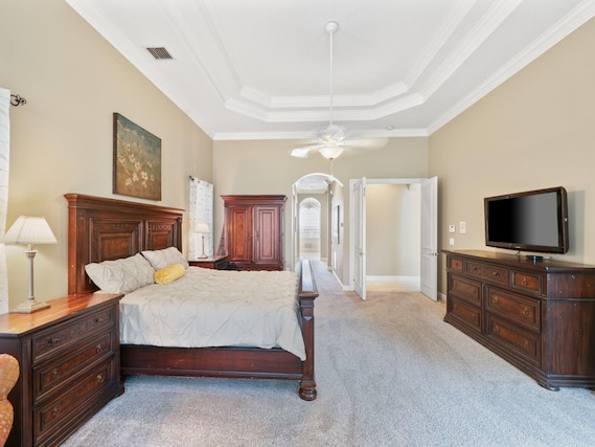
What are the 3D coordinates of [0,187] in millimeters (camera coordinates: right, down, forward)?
(-1867, -223, 1708)

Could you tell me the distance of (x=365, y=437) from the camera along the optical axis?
187 cm

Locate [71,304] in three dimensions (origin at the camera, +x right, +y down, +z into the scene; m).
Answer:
(-1.63, 0.58, 1.98)

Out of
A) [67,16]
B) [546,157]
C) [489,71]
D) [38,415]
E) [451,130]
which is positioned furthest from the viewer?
[451,130]

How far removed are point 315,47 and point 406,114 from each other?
7.41 feet

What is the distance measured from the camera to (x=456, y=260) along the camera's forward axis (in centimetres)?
386

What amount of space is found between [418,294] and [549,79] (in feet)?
12.6

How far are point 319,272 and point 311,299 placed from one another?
243 inches

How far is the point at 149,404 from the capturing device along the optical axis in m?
2.14

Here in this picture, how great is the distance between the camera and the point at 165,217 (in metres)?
3.85

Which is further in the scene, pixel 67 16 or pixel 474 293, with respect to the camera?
pixel 474 293

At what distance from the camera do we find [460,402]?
226 centimetres

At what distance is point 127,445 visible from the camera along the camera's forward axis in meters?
1.73

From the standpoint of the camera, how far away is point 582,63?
2621 millimetres

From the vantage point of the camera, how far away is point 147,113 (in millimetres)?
3479

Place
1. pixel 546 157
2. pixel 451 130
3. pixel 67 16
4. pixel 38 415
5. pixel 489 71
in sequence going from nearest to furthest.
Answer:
pixel 38 415 < pixel 67 16 < pixel 546 157 < pixel 489 71 < pixel 451 130

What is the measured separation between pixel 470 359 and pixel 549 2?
3343mm

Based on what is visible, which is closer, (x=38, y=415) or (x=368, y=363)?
(x=38, y=415)

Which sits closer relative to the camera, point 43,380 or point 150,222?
point 43,380

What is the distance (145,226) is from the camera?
338 cm

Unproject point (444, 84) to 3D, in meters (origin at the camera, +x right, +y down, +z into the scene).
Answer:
(1.98, -1.88, 3.92)

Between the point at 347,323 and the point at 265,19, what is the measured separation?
375 cm

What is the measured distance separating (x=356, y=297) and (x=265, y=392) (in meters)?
3.26
